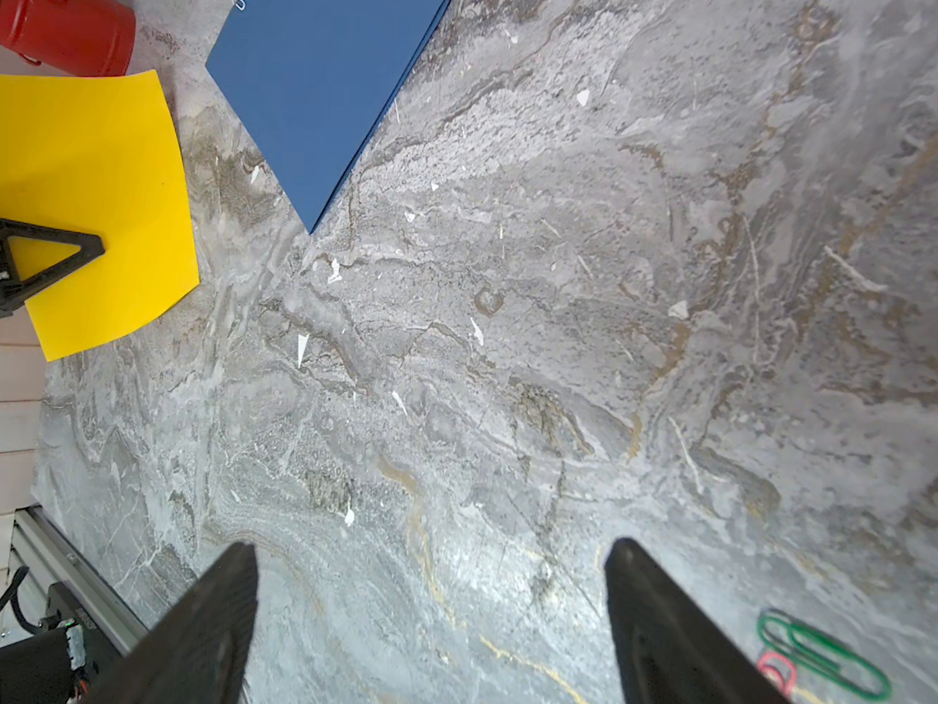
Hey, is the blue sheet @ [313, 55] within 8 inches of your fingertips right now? No.
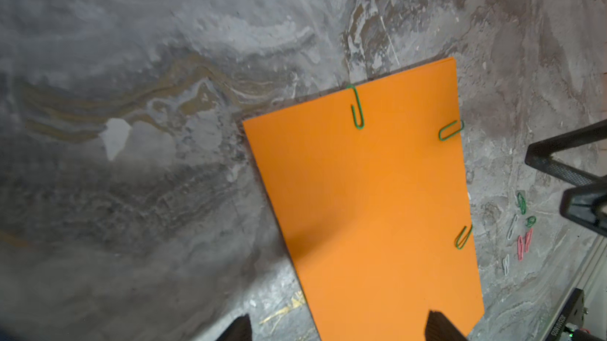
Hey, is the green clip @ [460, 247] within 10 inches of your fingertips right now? Yes.
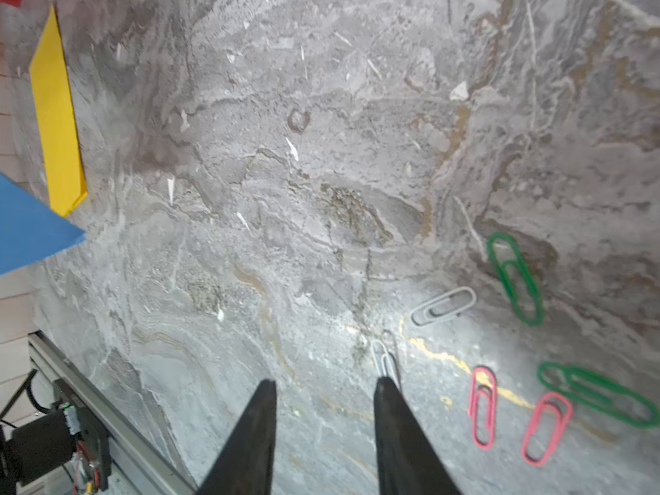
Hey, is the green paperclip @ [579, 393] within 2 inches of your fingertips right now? No.
